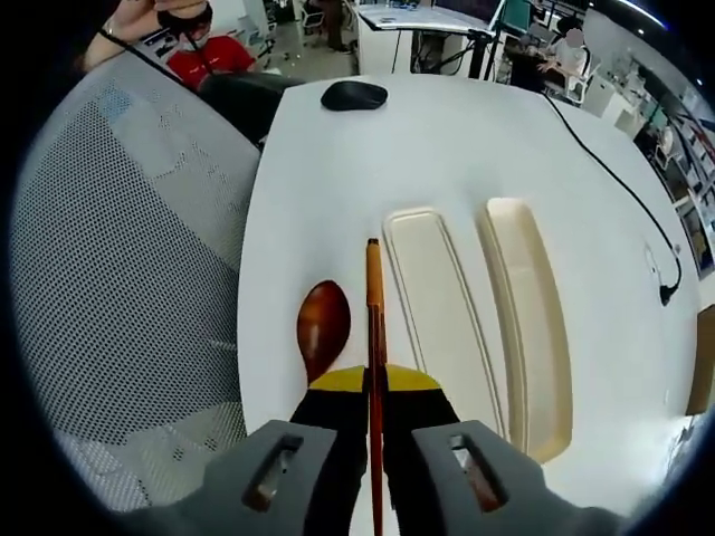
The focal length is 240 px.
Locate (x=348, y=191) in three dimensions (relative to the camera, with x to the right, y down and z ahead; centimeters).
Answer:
(-2.0, -7.0, 22.8)

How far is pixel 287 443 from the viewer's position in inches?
2.11

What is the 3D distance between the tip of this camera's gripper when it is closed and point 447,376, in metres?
0.061

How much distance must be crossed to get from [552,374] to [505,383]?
0.156 ft

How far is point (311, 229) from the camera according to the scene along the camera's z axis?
0.211m

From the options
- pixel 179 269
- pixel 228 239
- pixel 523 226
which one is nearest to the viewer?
pixel 179 269

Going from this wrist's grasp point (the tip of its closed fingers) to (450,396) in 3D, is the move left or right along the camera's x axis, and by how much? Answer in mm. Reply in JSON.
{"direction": "right", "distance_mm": 50}

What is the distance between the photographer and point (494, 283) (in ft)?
0.592

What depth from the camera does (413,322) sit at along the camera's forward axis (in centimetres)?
17.2

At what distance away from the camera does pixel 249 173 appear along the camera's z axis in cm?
25.1

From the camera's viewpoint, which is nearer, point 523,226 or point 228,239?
point 523,226

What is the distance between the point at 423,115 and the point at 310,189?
200 millimetres

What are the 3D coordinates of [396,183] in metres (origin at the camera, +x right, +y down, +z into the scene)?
(0.028, -0.079, 0.229)

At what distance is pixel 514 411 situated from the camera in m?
0.133

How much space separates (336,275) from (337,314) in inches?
1.46

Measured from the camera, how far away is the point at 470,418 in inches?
5.42

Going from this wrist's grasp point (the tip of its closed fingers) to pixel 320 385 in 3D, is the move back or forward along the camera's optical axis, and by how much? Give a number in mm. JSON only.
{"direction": "back", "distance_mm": 39}

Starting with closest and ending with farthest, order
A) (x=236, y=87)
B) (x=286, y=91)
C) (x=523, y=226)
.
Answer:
(x=523, y=226), (x=286, y=91), (x=236, y=87)

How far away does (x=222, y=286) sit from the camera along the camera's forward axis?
0.197 meters

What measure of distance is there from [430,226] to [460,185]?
0.216ft

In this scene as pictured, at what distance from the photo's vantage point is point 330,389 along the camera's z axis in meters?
0.086

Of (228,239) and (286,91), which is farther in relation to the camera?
(286,91)

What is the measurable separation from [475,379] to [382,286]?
104mm

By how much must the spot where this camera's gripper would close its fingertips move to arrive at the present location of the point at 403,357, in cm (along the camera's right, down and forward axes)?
(1.5, 1.5, 3.4)

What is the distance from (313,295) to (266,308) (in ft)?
0.158

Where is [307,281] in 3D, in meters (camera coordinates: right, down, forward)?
(-0.050, 0.016, 0.190)
